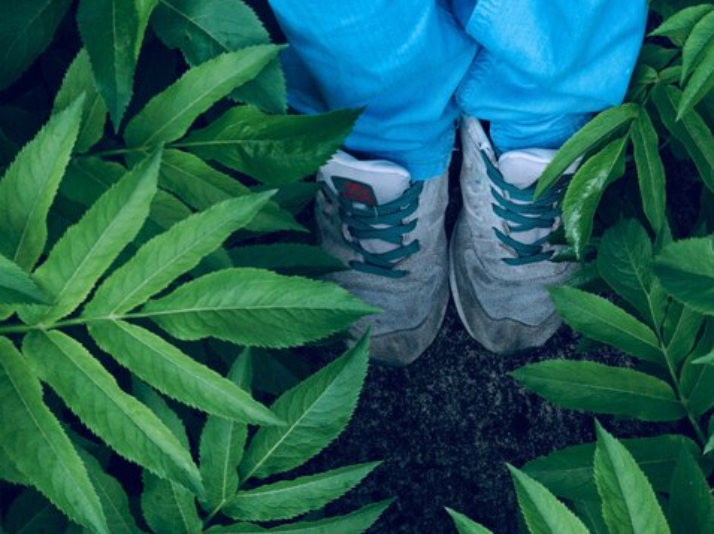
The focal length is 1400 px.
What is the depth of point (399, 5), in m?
0.983
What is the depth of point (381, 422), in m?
1.222
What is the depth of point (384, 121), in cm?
107.2
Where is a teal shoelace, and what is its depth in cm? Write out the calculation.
Location: (523, 217)
Edge pixels: (486, 154), (541, 261)
Apparent size = √((541 - 486)² + (261 - 154)²) = 120 px
Physical size ≈ 10.0 cm
Distance = focal length × physical size / apparent size = 1400 × 10.0 / 120 = 116.7 cm
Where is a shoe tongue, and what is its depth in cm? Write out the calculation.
Location: (366, 179)
Edge pixels: (321, 172), (408, 187)
Apparent size = √((408 - 321)² + (187 - 172)²) = 88 px
Physical size ≈ 7.0 cm
Distance = focal length × physical size / apparent size = 1400 × 7.0 / 88 = 111.4 cm
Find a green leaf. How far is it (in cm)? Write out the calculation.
Location: (256, 309)
Edge pixels: (142, 309), (372, 309)
Apparent size = 372 - 142 = 230 px
Physical size ≈ 14.1 cm
Distance = focal length × physical size / apparent size = 1400 × 14.1 / 230 = 85.8 cm
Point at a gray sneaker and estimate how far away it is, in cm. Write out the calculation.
Location: (505, 246)
Edge pixels: (475, 118), (511, 351)
Apparent size = √((511 - 475)² + (351 - 118)²) = 236 px
Physical size ≈ 20.2 cm
Distance = focal length × physical size / apparent size = 1400 × 20.2 / 236 = 119.8 cm
